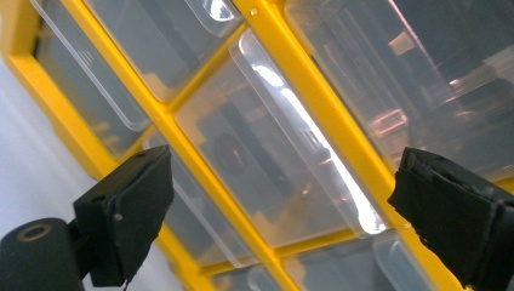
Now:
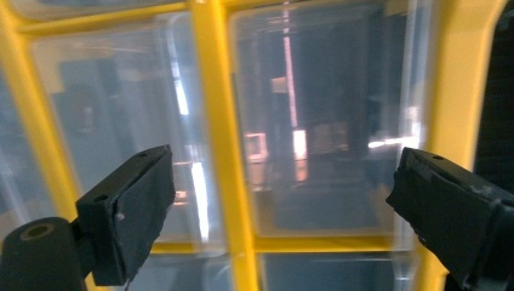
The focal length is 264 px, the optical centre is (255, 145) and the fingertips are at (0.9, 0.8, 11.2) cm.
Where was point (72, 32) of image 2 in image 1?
[191, 94]
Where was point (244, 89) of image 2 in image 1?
[331, 66]
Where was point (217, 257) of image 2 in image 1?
[380, 235]
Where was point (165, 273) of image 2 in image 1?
[346, 263]
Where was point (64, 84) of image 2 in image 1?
[205, 136]
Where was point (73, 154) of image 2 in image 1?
[233, 187]
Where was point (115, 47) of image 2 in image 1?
[226, 92]
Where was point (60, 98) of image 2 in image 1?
[206, 147]
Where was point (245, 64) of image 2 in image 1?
[317, 40]
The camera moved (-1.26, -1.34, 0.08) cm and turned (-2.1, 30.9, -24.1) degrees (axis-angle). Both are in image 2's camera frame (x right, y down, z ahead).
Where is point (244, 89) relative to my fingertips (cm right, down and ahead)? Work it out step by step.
Match in image 1: (331, 66)
Lens distortion: small
Without the rotation = (331, 66) rotated by (2.1, -30.9, 24.1) degrees = (217, 66)
Parallax in x = 217 - 244 = -27 px
Pixels from centre = 217 - 255 = -38 px
Depth = (focal length × move right - pixels from centre × move ahead) / parallax = (264 × (-1.26) - (-38) × 0.08) / (-27) = (-332.64 - (-3.04)) / (-27) = -329.6 / (-27) = 12.2 cm
Right of the camera = (x - centre x) × depth / focal length = (244 - 255) × 12.2 / 264 = -0.5 cm
Down from the camera = (y - centre y) × depth / focal length = (89 - 145) × 12.2 / 264 = -2.6 cm
From the fingertips = (right, down, depth) - fingertips = (-0.5, -2.6, 12.2) - (0.9, 0.8, 11.2) = (-1.4, -3.4, 1.0) cm
Would the fingertips close on that exact spot? no
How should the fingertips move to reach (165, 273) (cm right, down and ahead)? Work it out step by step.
Match in image 1: (346, 263)
Lens distortion: small
Without the rotation = (346, 263) rotated by (2.1, -30.9, 24.1) degrees = (149, 250)
Parallax in y = 250 - 273 = -23 px
Pixels from centre = 250 - 145 = 105 px
Depth = (focal length × move down - pixels from centre × move ahead) / parallax = (264 × (-1.34) - 105 × 0.08) / (-23) = (-353.76 - 8.4) / (-23) = -362.16 / (-23) = 15.7 cm
Right of the camera = (x - centre x) × depth / focal length = (165 - 255) × 15.7 / 264 = -5.4 cm
Down from the camera = (y - centre y) × depth / focal length = (273 - 145) × 15.7 / 264 = 7.6 cm
From the fingertips = (right, down, depth) - fingertips = (-5.4, 7.6, 15.7) - (0.9, 0.8, 11.2) = (-6.3, 6.8, 4.5) cm
Would the fingertips close on that exact spot? no
